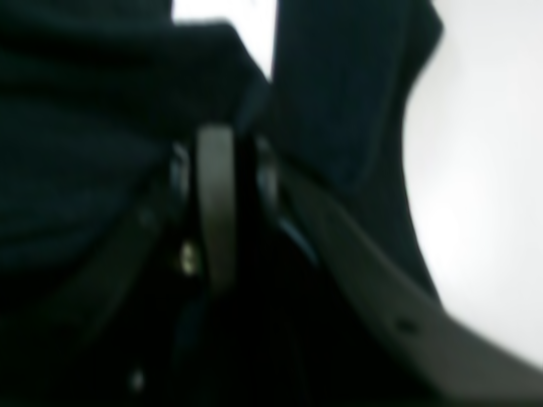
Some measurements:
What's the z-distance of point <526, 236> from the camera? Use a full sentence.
The scene depth at point <526, 236> is 12.4 cm.
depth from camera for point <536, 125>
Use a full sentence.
Point <536, 125> sits 13.1 cm from the camera.
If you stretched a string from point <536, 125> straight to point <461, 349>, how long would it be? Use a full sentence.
Taking depth into account, point <536, 125> and point <461, 349> are 10.7 cm apart.
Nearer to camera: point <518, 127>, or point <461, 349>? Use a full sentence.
Measured from the camera, the closer of point <518, 127> and point <461, 349> is point <461, 349>.
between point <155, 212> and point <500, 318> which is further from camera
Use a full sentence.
Of point <155, 212> and point <500, 318>, the one farther from the camera is point <500, 318>.
